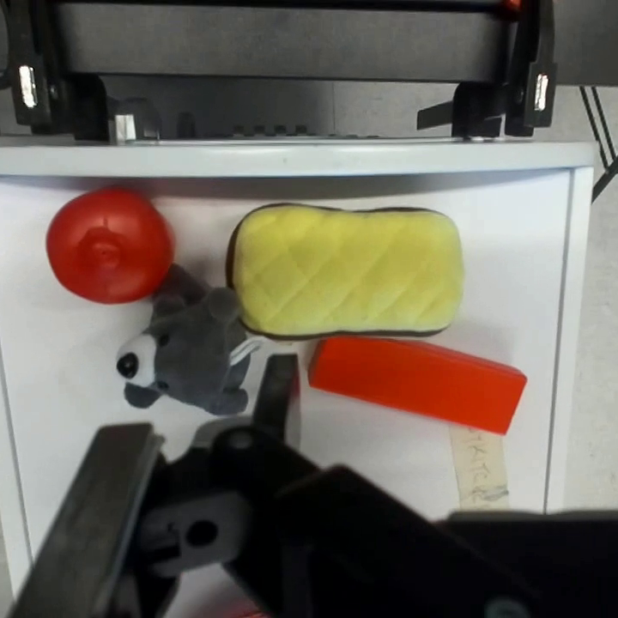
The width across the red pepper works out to 40 mm.
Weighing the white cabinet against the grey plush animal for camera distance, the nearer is the grey plush animal.
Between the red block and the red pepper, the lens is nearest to the red pepper.
